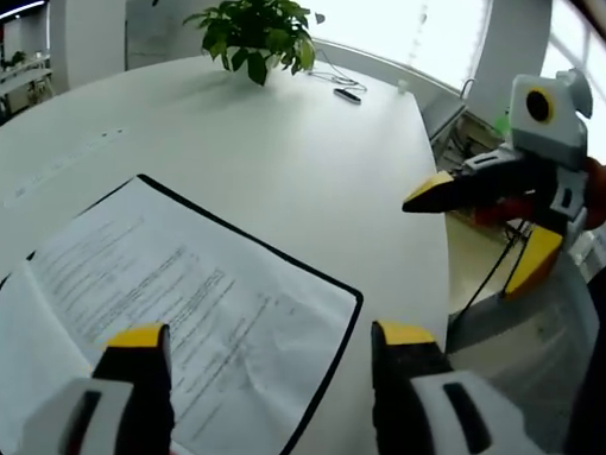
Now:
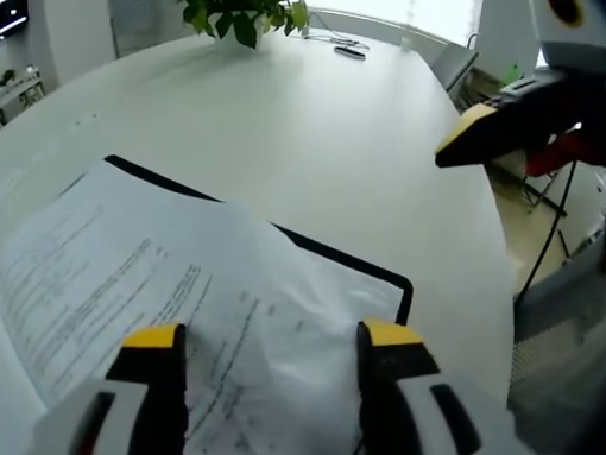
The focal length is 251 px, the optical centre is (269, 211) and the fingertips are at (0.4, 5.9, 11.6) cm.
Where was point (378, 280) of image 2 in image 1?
[342, 291]
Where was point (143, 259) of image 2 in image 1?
[179, 261]
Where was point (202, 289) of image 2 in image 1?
[227, 285]
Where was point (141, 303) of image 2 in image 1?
[179, 291]
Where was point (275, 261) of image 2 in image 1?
[276, 273]
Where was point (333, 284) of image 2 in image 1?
[313, 290]
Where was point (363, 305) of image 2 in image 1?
[330, 306]
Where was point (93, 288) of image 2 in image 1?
[140, 278]
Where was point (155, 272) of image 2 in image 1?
[189, 271]
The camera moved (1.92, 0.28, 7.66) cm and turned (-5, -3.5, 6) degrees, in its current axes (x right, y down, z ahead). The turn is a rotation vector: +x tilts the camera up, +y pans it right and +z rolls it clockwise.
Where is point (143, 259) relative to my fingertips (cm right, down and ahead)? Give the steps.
Match in image 1: (179, 261)
Lens distortion: too large to triangulate
Depth by eye ~ 14.6 cm
Right of the camera ~ -8.2 cm
Down from the camera ~ 3.1 cm
From the fingertips = (right, down, depth) - fingertips = (-8.2, 3.1, 14.6) - (0.4, 5.9, 11.6) = (-8.6, -2.8, 3.0) cm
Between the fingers? no
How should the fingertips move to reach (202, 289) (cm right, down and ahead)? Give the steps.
Match in image 1: (227, 285)
Lens distortion: small
With the camera's turn undone = (227, 285) rotated by (5, 3.5, -6) degrees = (250, 264)
Parallax in x = 250 - 202 = 48 px
Pixels from centre = 250 - 269 = -19 px
Depth = (focal length * move right - pixels from centre * move ahead) / parallax = (251 * 1.92 - (-19) * 7.66) / 48 = (481.92 - (-145.54)) / 48 = 627.46 / 48 = 13.1 cm
Right of the camera ~ -3.7 cm
Down from the camera ~ 4.3 cm
From the fingertips = (right, down, depth) - fingertips = (-3.7, 4.3, 13.1) - (0.4, 5.9, 11.6) = (-4.1, -1.6, 1.5) cm
Between the fingers? no
